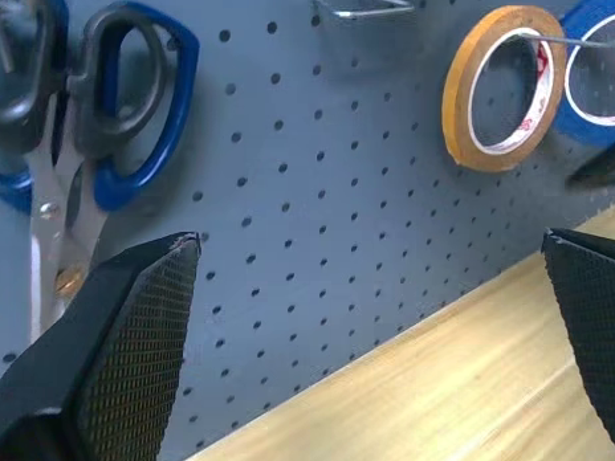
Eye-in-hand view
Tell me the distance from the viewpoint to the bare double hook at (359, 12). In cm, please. 25.5 centimeters
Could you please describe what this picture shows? A gripper's two dark, textured fingers are in front of a grey pegboard where scissors and rolls of tape hang above a light wooden surface.
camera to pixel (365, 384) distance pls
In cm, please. 38.8 centimeters
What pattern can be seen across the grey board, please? It has a regular grid of small round holes.
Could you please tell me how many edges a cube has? Twelve edges
